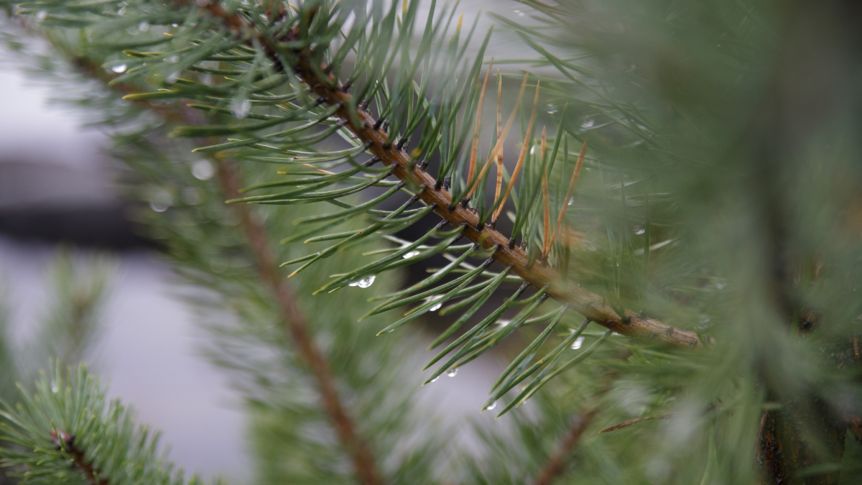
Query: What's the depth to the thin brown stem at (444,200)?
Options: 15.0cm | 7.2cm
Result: 15.0cm
